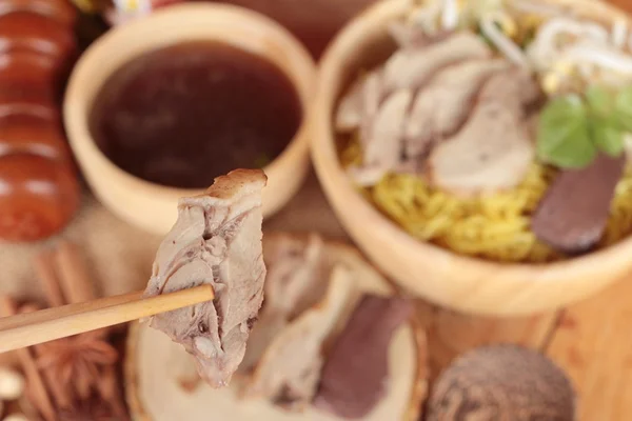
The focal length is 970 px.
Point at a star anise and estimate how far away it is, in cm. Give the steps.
Location: (77, 362)
Edges: (43, 369), (116, 351)
Size in pixels = sqrt((116 - 43)**2 + (369 - 351)**2) = 75 px
True size ~ 2.9 cm
Depth = focal length * true size / size in pixels = 970 * 2.9 / 75 = 37.5 cm
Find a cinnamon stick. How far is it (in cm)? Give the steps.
Location: (47, 374)
Edges: (25, 305), (63, 407)
Size in pixels = sqrt((63 - 25)**2 + (407 - 305)**2) = 109 px
True size ~ 4.2 cm
Depth = focal length * true size / size in pixels = 970 * 4.2 / 109 = 37.4 cm
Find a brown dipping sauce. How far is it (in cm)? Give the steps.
Location: (195, 113)
Edges: (90, 123), (298, 102)
Size in pixels = sqrt((298 - 90)**2 + (123 - 102)**2) = 209 px
True size ~ 9.0 cm
Depth = focal length * true size / size in pixels = 970 * 9.0 / 209 = 41.8 cm
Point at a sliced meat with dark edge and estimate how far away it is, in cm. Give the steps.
Location: (578, 205)
Edges: (549, 244), (619, 157)
Size in pixels = sqrt((619 - 549)**2 + (244 - 157)**2) = 112 px
True size ~ 4.2 cm
Depth = focal length * true size / size in pixels = 970 * 4.2 / 112 = 36.4 cm
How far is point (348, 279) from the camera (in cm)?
38.9
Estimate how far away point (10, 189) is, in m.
0.383
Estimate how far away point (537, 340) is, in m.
0.397
